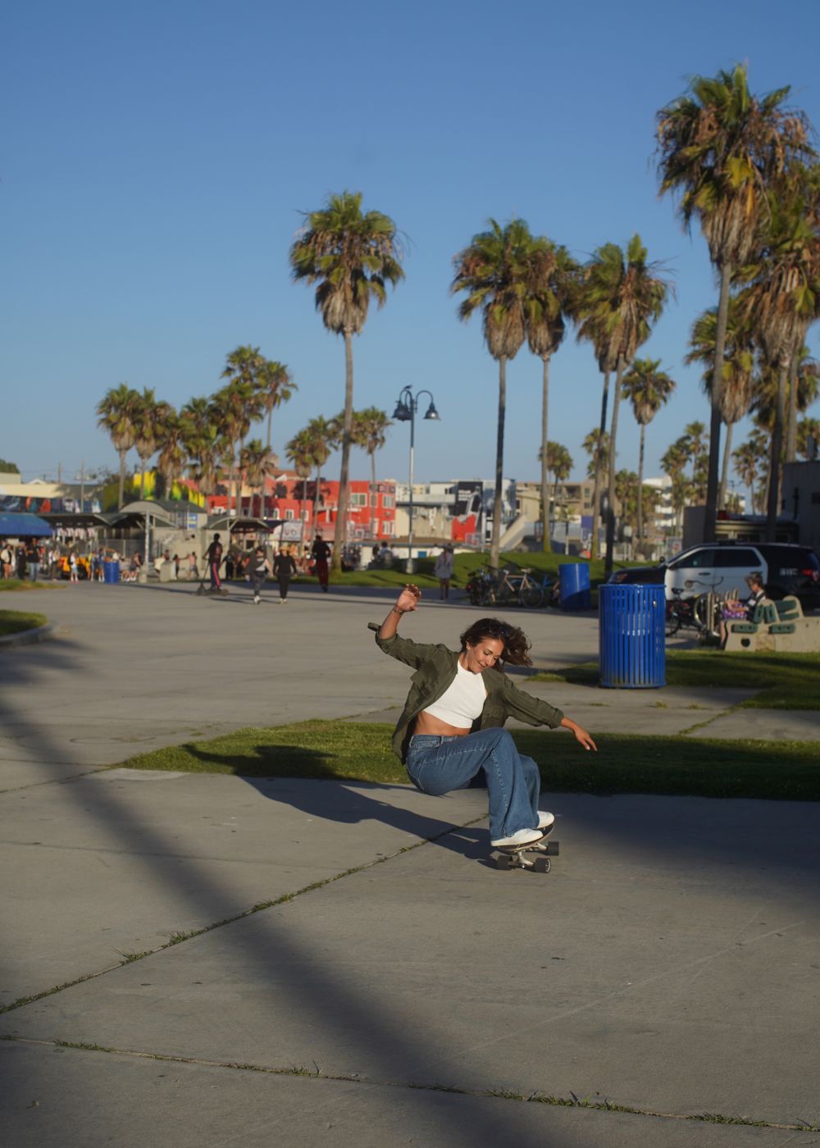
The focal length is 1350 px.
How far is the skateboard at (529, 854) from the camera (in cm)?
680.9
